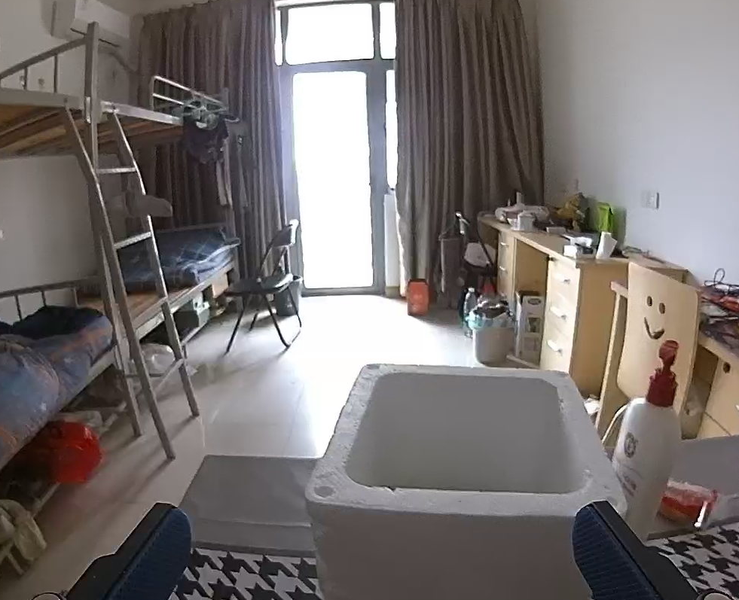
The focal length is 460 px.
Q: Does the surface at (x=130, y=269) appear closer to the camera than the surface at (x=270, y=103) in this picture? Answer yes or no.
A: yes
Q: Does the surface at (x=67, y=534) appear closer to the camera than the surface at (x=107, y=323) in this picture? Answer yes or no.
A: yes
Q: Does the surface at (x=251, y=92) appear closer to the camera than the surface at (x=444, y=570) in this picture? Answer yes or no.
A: no
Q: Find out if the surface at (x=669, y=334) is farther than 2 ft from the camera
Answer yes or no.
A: yes
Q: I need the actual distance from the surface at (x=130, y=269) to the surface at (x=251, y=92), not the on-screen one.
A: 5.6 ft
